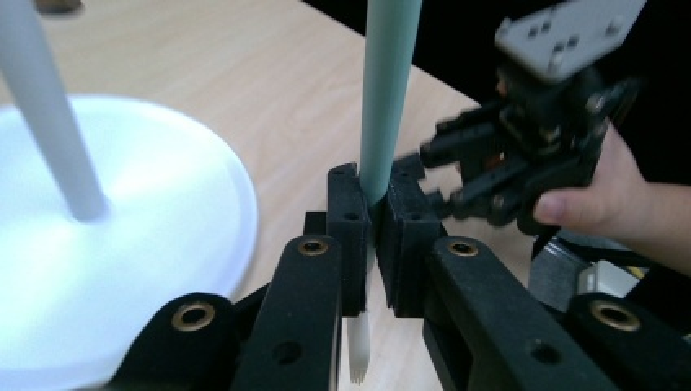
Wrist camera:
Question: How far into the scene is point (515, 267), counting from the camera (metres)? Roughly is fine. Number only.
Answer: 0.32

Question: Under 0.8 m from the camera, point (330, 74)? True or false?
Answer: True

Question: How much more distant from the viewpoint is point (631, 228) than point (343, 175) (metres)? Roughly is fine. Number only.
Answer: 0.13

